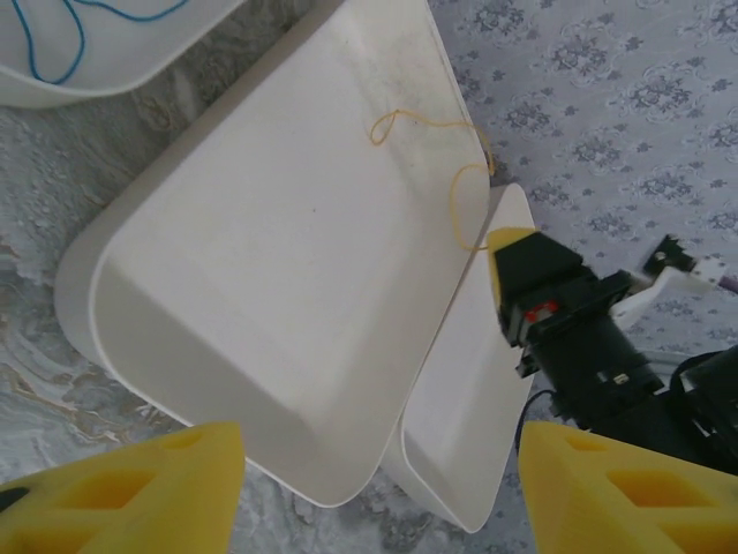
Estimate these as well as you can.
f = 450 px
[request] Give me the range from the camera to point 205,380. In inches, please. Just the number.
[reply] 12
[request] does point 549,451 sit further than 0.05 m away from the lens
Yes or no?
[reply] Yes
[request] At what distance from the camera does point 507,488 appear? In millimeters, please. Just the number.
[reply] 746
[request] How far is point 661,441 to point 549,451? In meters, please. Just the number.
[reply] 0.21
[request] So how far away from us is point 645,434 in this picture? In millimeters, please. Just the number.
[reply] 242
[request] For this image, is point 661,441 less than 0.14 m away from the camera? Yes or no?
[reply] No
